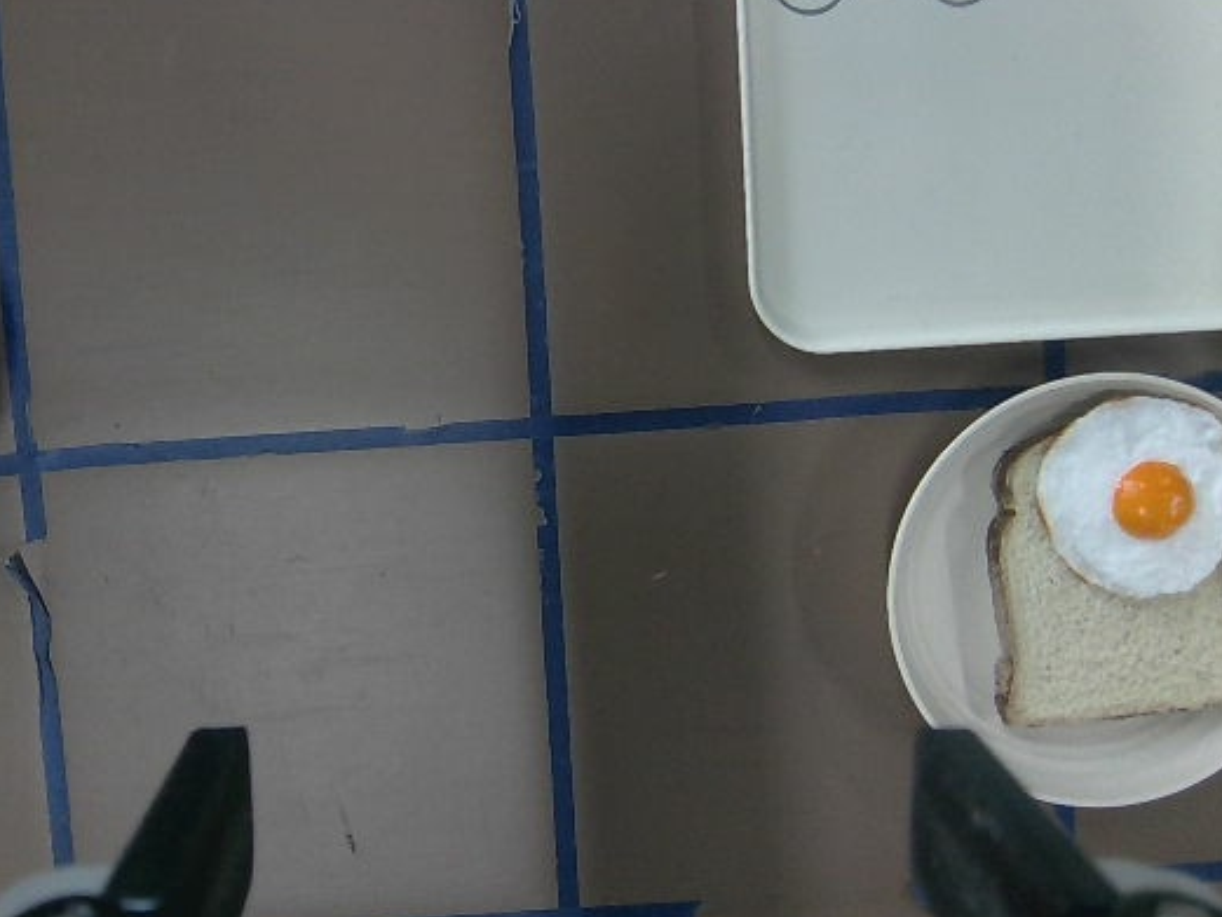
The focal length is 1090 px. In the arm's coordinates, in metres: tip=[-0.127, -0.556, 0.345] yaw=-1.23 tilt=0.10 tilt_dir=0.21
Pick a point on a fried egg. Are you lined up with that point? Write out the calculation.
Fried egg: at (1136, 477)
Going straight down, the gripper lands at: (514, 475)
Error right in the picture ≈ 0.274 m
Error up in the picture ≈ -0.004 m
Picture right, in the arm's axes = (cos(yaw), sin(yaw)) = (cos(-1.23), sin(-1.23)) = (0.334, -0.942)
Picture up, in the arm's axes = (-sin(yaw), cos(yaw)) = (0.942, 0.334)
Move = error right × picture right + error up × picture up = 0.274 × (0.334, -0.942) + (-0.004) × (0.942, 0.334) = (0.088, -0.259) m
New position = tip + move = (-0.127, -0.556) + (0.088, -0.259) = (-0.039, -0.815) m
Length of the move = √(0.088² + (-0.259)²) = 0.274 m
Lined up (within 0.02 m)? 0.274 ≥ 0.02, so no
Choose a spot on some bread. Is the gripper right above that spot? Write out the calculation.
Bread: at (1089, 653)
Going straight down, the gripper lands at: (514, 475)
Error right in the picture ≈ 0.257 m
Error up in the picture ≈ -0.085 m
Picture right, in the arm's axes = (cos(yaw), sin(yaw)) = (cos(-1.23), sin(-1.23)) = (0.334, -0.942)
Picture up, in the arm's axes = (-sin(yaw), cos(yaw)) = (0.942, 0.334)
Move = error right × picture right + error up × picture up = 0.257 × (0.334, -0.942) + (-0.085) × (0.942, 0.334) = (0.006, -0.270) m
New position = tip + move = (-0.127, -0.556) + (0.006, -0.270) = (-0.121, -0.826) m
Length of the move = √(0.006² + (-0.270)²) = 0.270 m
Lined up (within 0.02 m)? 0.270 ≥ 0.02, so no
